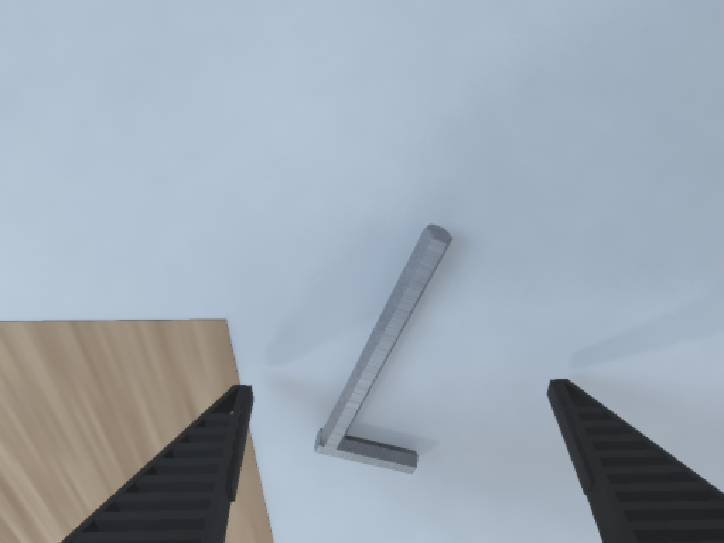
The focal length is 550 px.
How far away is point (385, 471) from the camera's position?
16.7 centimetres

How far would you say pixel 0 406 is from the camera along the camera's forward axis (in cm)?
15.0

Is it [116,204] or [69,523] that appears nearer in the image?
[116,204]

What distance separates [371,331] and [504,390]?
4.1 centimetres

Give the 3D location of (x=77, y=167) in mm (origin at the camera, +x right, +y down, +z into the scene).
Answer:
(-56, -21, 108)

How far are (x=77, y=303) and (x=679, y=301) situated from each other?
5.53 inches

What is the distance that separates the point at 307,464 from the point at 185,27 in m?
0.123

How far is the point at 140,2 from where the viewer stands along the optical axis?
3.58 inches

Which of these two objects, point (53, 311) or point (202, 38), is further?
point (53, 311)

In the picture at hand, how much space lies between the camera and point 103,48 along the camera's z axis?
0.313 ft

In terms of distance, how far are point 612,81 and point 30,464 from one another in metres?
0.184

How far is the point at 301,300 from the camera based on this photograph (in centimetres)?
12.8

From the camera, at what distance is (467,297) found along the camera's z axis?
12.7 centimetres

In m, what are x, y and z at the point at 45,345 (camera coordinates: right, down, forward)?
(-0.078, 0.018, 0.136)

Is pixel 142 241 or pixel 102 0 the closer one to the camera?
pixel 102 0

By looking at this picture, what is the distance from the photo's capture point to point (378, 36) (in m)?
0.094

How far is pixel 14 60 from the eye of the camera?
0.096m

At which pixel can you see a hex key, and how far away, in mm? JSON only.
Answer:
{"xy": [375, 358], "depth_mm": 131}
